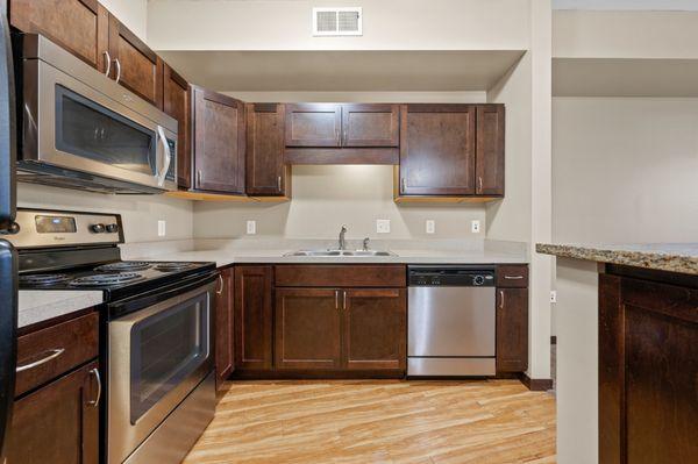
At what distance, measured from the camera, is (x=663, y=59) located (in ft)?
8.63

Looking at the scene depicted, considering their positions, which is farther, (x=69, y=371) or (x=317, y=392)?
(x=317, y=392)

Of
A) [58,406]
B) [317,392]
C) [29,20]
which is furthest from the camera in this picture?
[317,392]

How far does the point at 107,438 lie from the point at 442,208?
274cm

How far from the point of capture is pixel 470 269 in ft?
8.08

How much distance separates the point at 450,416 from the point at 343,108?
7.49ft

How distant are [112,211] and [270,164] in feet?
3.75

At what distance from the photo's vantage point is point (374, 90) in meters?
3.10

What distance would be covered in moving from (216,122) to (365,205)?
138 centimetres

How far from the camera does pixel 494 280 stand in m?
2.46

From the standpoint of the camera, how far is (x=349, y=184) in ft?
10.3

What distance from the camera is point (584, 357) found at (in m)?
1.10

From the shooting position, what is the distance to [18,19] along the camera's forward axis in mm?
1201

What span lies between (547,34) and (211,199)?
9.31ft

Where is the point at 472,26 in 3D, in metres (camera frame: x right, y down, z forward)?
(0.87, -1.45, 2.46)

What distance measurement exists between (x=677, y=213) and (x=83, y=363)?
183 inches

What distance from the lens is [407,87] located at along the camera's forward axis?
10.00ft

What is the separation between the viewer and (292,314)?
8.13ft

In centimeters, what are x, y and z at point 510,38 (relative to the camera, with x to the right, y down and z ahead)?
(113, -136, 246)

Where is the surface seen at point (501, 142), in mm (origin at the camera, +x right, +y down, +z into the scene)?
(1216, -712, 2779)

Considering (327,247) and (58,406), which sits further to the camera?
(327,247)

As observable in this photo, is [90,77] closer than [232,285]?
Yes

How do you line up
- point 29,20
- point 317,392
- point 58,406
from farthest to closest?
point 317,392, point 29,20, point 58,406
